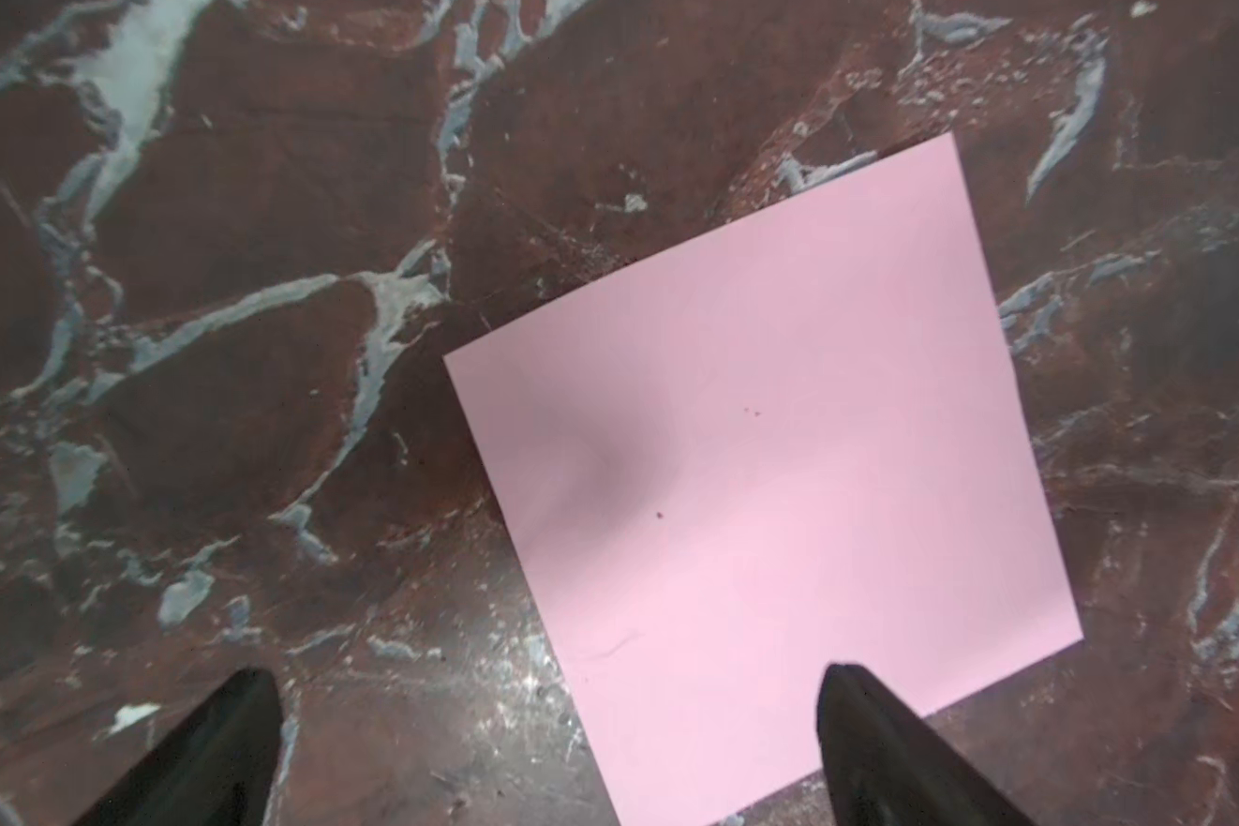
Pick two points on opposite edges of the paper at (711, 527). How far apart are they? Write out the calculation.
True size: about 12.0 cm
Edge pixels: (535, 600), (1018, 403)
Size in pixels = sqrt((1018 - 535)^2 + (600 - 403)^2) = 522 px
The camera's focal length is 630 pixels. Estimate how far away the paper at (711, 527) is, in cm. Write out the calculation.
Depth = focal length * true size / size in pixels = 630 * 12.0 / 522 = 14.5 cm
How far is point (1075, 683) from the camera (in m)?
0.154
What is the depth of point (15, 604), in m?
0.128
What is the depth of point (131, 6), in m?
0.122
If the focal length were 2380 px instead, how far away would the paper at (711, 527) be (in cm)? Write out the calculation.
Depth = focal length * true size / size in pixels = 2380 * 12.0 / 522 = 54.7 cm
